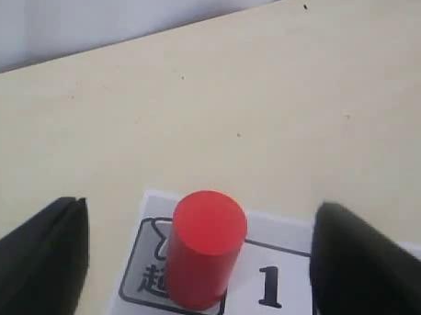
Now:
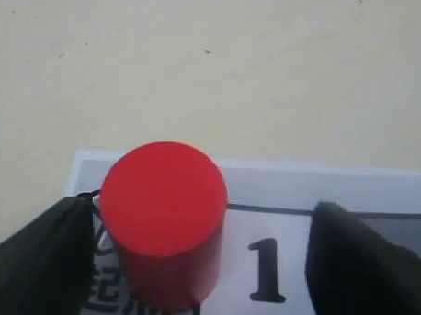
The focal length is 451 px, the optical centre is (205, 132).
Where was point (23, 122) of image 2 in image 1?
[107, 163]
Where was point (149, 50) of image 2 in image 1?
[198, 128]
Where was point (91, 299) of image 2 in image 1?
[153, 287]
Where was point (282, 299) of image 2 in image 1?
[279, 306]
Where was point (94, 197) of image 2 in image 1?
[156, 222]
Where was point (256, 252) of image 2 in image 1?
[263, 273]
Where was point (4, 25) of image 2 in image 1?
[95, 94]
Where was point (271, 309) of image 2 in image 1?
[272, 311]
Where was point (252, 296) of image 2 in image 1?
[259, 301]
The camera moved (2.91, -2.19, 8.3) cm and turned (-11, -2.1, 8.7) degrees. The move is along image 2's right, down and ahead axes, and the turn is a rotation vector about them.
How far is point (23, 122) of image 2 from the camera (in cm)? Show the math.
Match in image 1: (107, 163)
Lens distortion: small
Without the rotation = (107, 163) rotated by (11, 2.1, -8.7) degrees = (123, 90)
Parallax in x = 123 - 23 = 100 px
Pixels from centre = 123 - 205 = -82 px
Depth = (focal length · move right - pixels from centre · move ahead) / parallax = (451 · 2.91 - (-82) · 8.3) / 100 = (1312.41 - (-680.6)) / 100 = 1993.01 / 100 = 19.9 cm
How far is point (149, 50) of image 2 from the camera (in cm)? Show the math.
Match in image 1: (198, 128)
Lens distortion: small
Without the rotation = (198, 128) rotated by (11, 2.1, -8.7) degrees = (207, 40)
Parallax in x = 207 - 149 = 58 px
Pixels from centre = 207 - 205 = 2 px
Depth = (focal length · move right - pixels from centre · move ahead) / parallax = (451 · 2.91 - 2 · 8.3) / 58 = (1312.41 - 16.6) / 58 = 1295.81 / 58 = 22.3 cm
